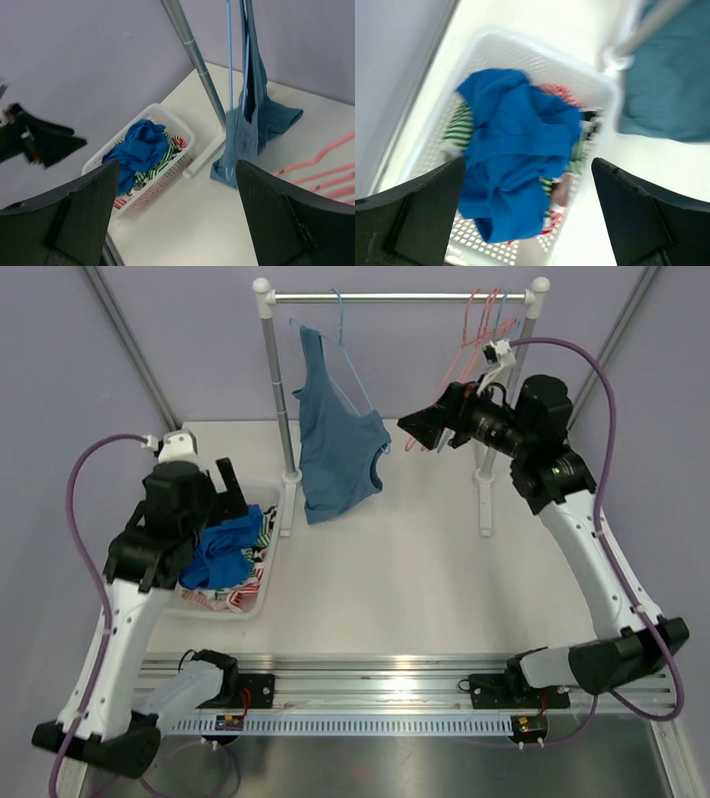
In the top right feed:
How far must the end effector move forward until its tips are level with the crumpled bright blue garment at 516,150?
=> Close to 85 millimeters.
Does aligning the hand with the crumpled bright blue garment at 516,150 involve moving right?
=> No.
